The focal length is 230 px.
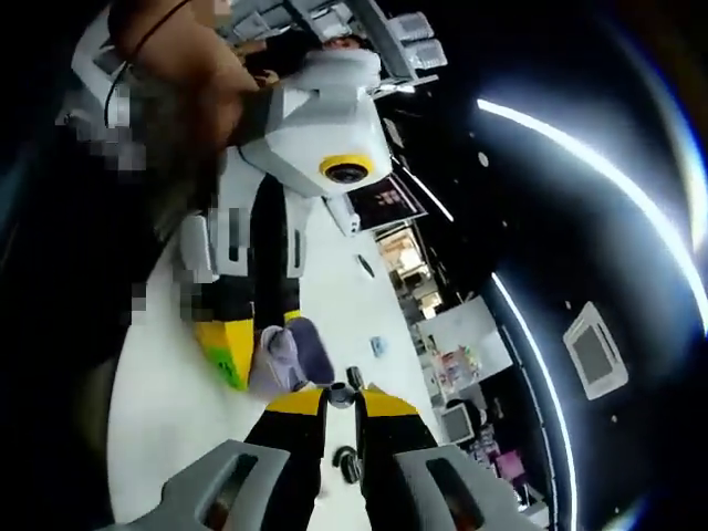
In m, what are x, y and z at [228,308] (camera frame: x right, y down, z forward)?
(-0.055, 0.013, 0.100)

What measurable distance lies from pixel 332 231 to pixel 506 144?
2.875 metres

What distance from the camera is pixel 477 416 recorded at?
1.941 m

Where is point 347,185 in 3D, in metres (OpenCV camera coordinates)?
(0.001, -0.051, 0.119)

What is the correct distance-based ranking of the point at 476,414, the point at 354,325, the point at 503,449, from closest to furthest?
the point at 354,325
the point at 476,414
the point at 503,449

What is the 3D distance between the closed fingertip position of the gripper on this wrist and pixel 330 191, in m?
0.109

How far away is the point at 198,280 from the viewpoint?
0.095 meters

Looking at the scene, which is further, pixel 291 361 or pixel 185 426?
pixel 291 361

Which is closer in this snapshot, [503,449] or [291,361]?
[291,361]

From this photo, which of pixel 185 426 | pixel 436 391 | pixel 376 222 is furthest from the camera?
pixel 436 391

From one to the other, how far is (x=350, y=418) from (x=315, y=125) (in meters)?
0.264

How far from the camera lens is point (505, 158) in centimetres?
213.8

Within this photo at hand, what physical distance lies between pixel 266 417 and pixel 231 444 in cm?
2.2

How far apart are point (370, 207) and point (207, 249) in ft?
2.443

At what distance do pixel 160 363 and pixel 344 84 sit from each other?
0.512 feet

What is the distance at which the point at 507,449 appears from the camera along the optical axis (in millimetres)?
3345

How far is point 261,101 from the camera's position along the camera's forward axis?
0.084 meters

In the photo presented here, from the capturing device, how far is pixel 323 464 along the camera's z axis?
0.149 meters

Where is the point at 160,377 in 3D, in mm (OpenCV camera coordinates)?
(-87, 46, 77)

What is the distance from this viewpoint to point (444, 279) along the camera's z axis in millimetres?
5258

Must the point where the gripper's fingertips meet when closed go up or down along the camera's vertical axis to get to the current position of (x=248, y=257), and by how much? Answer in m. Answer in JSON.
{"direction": "up", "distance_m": 0.067}

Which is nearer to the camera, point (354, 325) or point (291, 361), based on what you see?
point (291, 361)

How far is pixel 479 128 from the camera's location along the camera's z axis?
7.386 feet

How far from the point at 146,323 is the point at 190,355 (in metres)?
0.030

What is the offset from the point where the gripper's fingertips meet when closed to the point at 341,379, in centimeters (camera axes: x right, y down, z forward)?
(-1.6, 6.1, 12.7)

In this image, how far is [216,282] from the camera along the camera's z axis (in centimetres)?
9.7

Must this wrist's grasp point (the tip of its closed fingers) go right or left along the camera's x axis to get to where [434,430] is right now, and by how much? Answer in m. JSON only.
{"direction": "right", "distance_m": 0.338}
